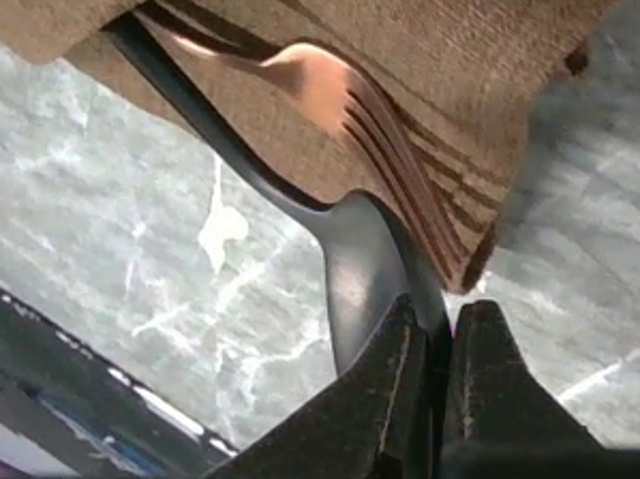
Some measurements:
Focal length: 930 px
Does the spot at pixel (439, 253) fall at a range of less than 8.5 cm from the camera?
Nope
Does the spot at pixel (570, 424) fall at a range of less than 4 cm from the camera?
Nope
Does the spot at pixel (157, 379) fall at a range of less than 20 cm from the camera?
Nope
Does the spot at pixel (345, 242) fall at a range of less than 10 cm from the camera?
Nope
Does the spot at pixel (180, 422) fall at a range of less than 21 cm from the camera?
Nope
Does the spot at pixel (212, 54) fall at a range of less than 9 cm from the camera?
Nope
